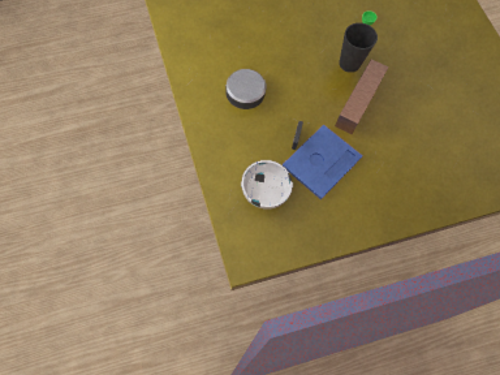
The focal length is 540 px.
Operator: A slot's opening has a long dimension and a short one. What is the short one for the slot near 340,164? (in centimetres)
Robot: 2.0
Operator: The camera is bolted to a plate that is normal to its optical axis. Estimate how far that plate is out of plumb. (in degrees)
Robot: 67
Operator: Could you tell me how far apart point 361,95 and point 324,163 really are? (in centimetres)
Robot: 16.1
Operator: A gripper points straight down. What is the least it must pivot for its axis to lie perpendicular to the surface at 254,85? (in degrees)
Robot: 0
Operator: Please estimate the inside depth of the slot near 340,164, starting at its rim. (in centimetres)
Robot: 0.6
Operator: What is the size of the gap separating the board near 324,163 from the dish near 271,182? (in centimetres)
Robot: 1.9
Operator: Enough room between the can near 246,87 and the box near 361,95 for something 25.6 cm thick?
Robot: No
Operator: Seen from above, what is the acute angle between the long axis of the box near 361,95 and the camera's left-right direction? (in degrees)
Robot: 61
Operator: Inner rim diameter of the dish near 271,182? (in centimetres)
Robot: 9.1
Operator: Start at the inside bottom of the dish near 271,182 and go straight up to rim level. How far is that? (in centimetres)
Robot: 2.8
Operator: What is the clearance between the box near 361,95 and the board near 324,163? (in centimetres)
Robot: 1.8
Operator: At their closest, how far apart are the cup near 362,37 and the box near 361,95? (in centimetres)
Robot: 1.0
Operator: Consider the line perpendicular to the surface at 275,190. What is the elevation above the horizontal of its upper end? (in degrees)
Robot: 89
